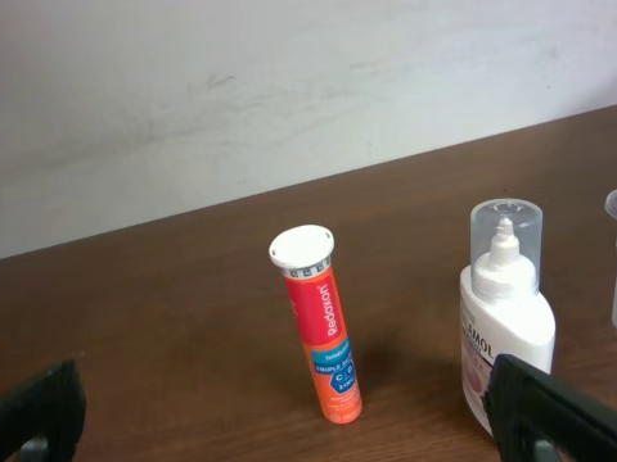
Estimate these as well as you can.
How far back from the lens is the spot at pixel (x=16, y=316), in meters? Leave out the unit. 0.480
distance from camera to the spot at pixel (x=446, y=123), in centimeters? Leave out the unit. 62.3
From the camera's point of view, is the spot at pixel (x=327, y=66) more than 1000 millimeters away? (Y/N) N
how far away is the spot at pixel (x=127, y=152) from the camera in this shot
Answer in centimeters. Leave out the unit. 59.3
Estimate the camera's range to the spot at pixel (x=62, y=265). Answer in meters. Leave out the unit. 0.573
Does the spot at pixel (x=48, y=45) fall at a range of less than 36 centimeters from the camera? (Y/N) N
